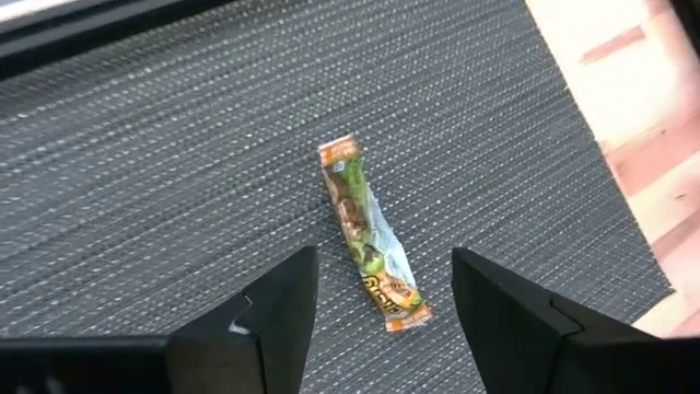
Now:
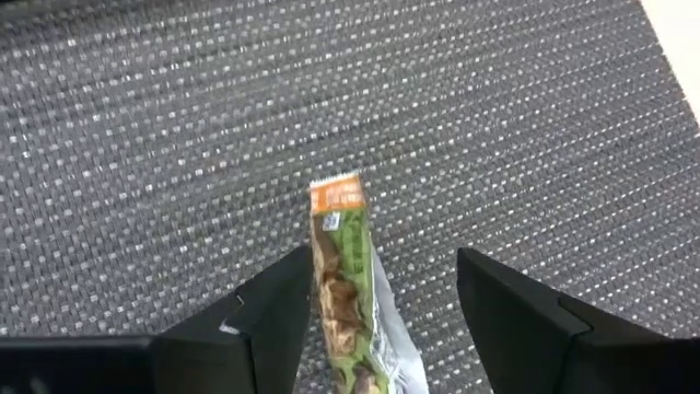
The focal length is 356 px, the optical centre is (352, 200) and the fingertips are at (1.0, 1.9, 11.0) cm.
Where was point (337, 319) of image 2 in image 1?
[351, 221]
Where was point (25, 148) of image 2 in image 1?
[134, 144]
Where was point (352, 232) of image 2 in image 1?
[353, 170]
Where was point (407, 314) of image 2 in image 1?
[389, 222]
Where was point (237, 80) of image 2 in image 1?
[261, 83]
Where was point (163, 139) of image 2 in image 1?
[220, 128]
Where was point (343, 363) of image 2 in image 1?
[357, 245]
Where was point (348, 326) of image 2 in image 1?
[357, 225]
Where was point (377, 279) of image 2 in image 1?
[370, 200]
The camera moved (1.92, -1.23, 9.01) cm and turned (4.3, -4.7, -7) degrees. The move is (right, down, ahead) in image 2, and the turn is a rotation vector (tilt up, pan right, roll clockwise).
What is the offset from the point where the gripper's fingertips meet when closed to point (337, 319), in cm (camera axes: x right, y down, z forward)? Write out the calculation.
Match in image 1: (351, 221)
Lens distortion: small
With the camera's turn undone = (351, 221) rotated by (-4.3, 4.7, 7) degrees = (376, 250)
Parallax in y = 250 - 319 = -69 px
Pixels from centre = 250 - 200 = 50 px
Depth = (focal length * move down - pixels from centre * move ahead) / parallax = (356 * (-1.23) - 50 * 9.01) / (-69) = (-437.88 - 450.5) / (-69) = -888.38 / (-69) = 12.9 cm
Right of the camera = (x - centre x) * depth / focal length = (337 - 352) * 12.9 / 356 = -0.5 cm
Down from the camera = (y - centre y) * depth / focal length = (319 - 200) * 12.9 / 356 = 4.3 cm
Offset = (right, down, depth) - fingertips = (-0.5, 4.3, 12.9) - (1.0, 1.9, 11.0) = (-1.5, 2.4, 1.9) cm
Between the fingers? no
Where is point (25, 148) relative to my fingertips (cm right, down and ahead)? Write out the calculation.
Match in image 1: (134, 144)
Lens distortion: small
With the camera's turn undone = (134, 144) rotated by (-4.3, 4.7, 7) degrees = (181, 150)
Parallax in x = 181 - 25 = 156 px
Pixels from centre = 181 - 352 = -171 px
Depth = (focal length * move right - pixels from centre * move ahead) / parallax = (356 * 1.92 - (-171) * 9.01) / 156 = (683.52 - (-1540.71)) / 156 = 2224.23 / 156 = 14.3 cm
Right of the camera ≈ -13.4 cm
Down from the camera ≈ -2.1 cm
Offset = (right, down, depth) - fingertips = (-13.4, -2.1, 14.3) - (1.0, 1.9, 11.0) = (-14.4, -4.0, 3.3) cm
Between the fingers? no
